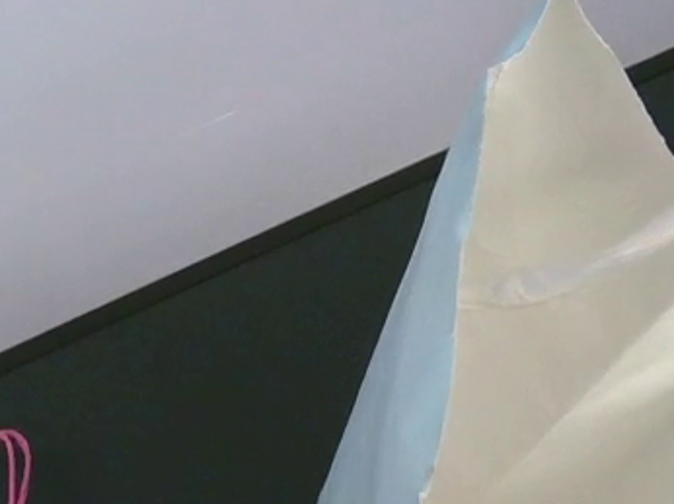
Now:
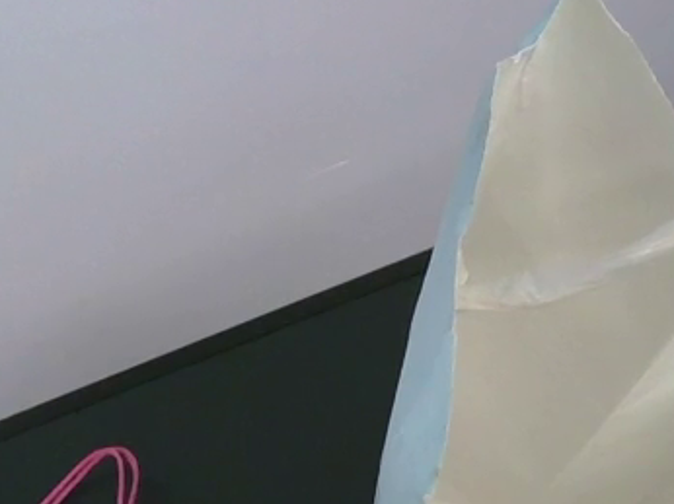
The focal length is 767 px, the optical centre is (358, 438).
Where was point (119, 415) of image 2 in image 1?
[8, 395]
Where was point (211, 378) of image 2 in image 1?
[104, 351]
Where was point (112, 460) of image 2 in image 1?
[1, 444]
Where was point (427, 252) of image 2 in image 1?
[323, 207]
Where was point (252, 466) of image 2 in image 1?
[151, 441]
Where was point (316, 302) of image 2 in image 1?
[211, 265]
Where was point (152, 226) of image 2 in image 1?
[25, 192]
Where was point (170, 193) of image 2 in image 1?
[40, 156]
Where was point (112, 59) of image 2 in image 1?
out of view
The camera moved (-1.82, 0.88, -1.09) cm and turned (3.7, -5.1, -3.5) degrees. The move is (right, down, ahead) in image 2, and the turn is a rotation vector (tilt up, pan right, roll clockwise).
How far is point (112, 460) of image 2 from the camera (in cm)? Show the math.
Same point in image 1: (1, 444)
Lens distortion: small
Without the rotation = (1, 444) rotated by (-3.7, 5.1, 3.5) degrees = (79, 473)
Parallax in x = 79 - 112 = -33 px
Pixels from centre = 79 - 358 = -279 px
Depth = (focal length * move right - pixels from centre * move ahead) / parallax = (767 * (-1.82) - (-279) * (-1.09)) / (-33) = (-1395.94 - 304.11) / (-33) = -1700.05 / (-33) = 51.5 cm
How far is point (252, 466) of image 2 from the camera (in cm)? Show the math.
Same point in image 1: (151, 441)
Lens distortion: small
Without the rotation = (151, 441) rotated by (-3.7, 5.1, 3.5) degrees = (221, 480)
Parallax in x = 221 - 252 = -31 px
Pixels from centre = 221 - 358 = -137 px
Depth = (focal length * move right - pixels from centre * move ahead) / parallax = (767 * (-1.82) - (-137) * (-1.09)) / (-31) = (-1395.94 - 149.33) / (-31) = -1545.27 / (-31) = 49.8 cm
